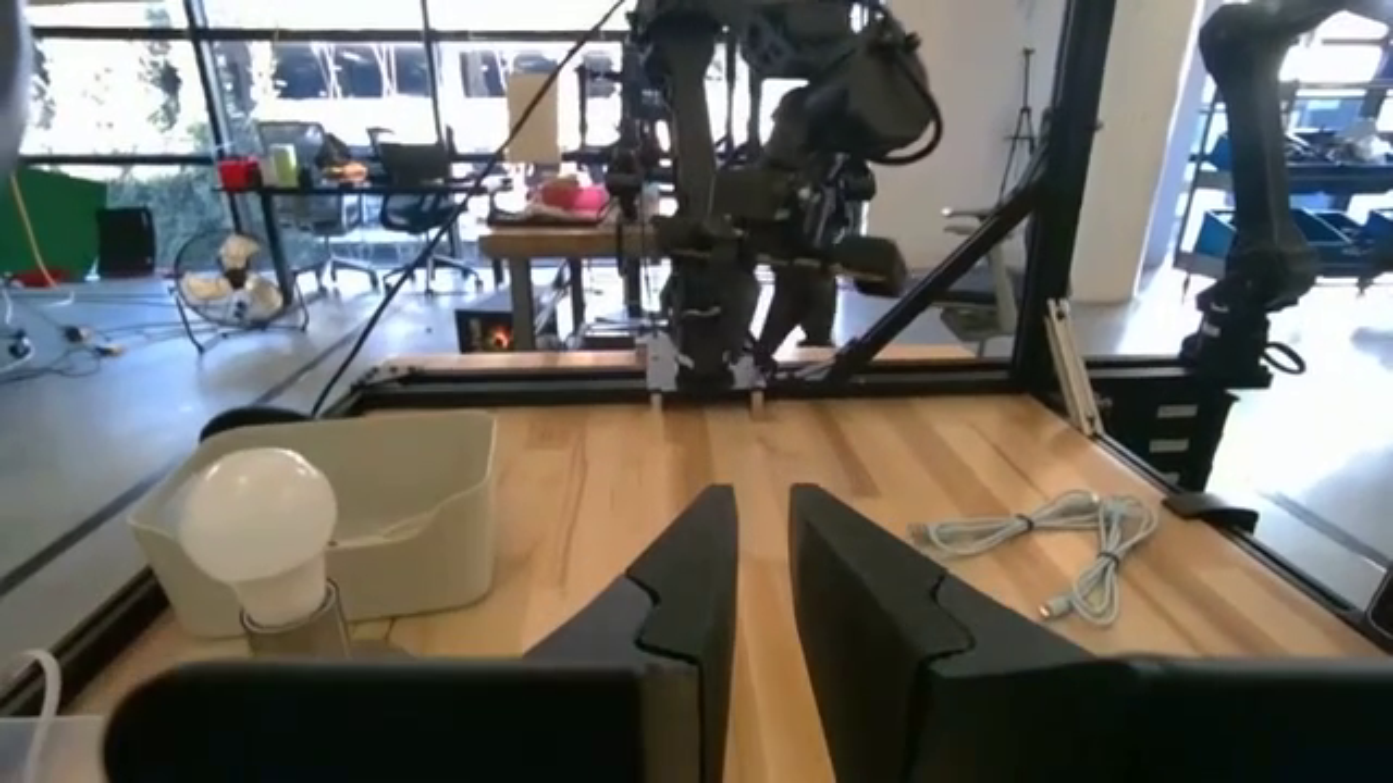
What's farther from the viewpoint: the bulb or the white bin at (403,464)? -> the white bin
